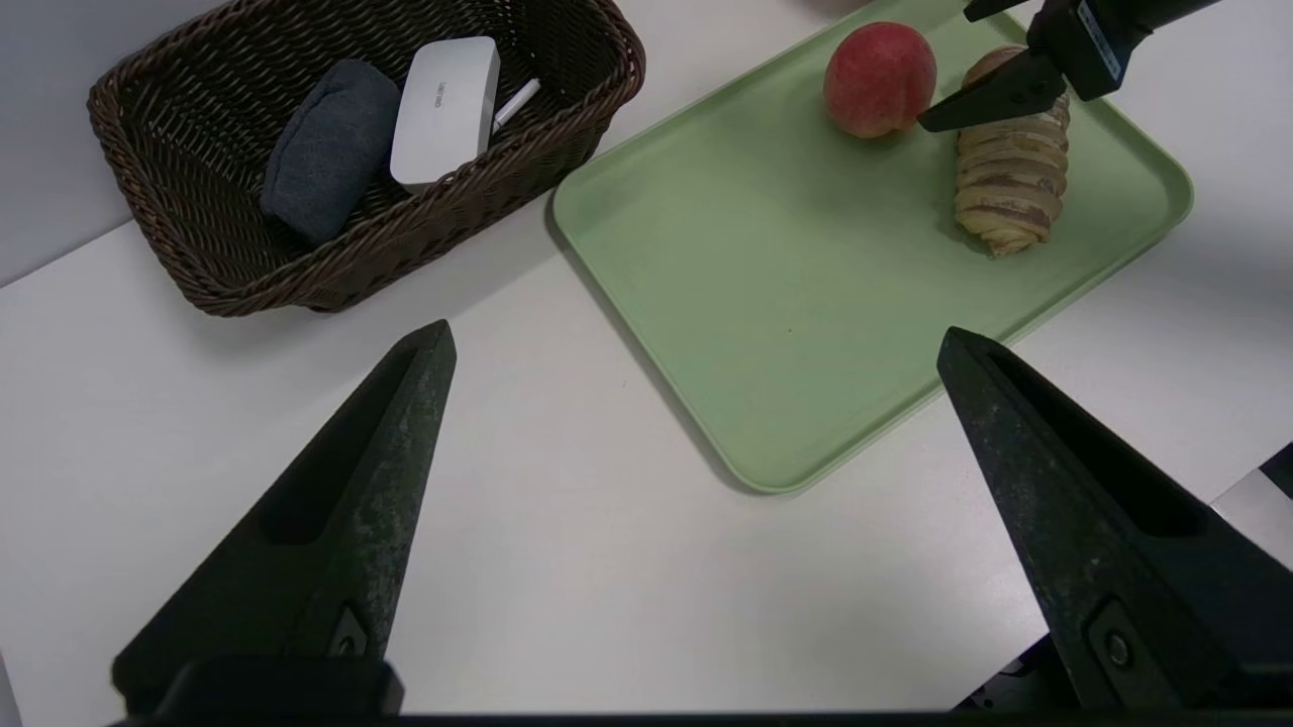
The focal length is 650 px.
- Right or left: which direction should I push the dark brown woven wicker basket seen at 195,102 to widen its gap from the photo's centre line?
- Left
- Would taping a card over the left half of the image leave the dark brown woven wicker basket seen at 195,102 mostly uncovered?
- No
